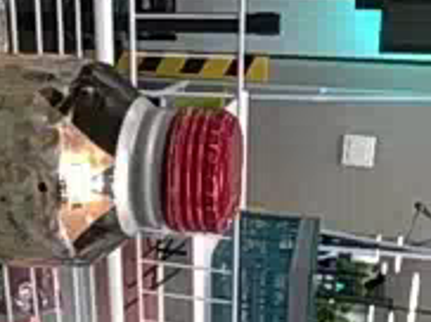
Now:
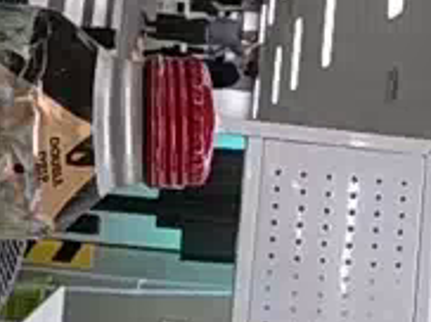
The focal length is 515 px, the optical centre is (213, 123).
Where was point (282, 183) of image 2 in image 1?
out of view
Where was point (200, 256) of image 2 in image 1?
[406, 45]
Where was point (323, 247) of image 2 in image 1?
out of view
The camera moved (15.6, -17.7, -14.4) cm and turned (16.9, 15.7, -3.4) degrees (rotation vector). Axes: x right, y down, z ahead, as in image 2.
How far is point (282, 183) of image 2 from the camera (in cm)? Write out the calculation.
Match in image 1: out of view, so can't triangulate
Depth by eye ≈ 49.6 cm
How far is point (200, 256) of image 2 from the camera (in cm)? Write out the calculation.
Match in image 1: (406, 45)
Lens distortion: small
Corrected for the turn = (406, 45) rotated by (-16.9, -15.7, 3.4) degrees = (256, 206)
Shift in x = 256 − 200 = 56 px
Pixels from centre = 256 − 213 = 43 px
Depth = (focal length × move right − pixels from centre × move ahead) ÷ shift = (515 × 15.6 − 43 × (-14.4)) ÷ 56 = (8034 − (-619.2)) ÷ 56 = 8653.2 ÷ 56 = 154.5 cm
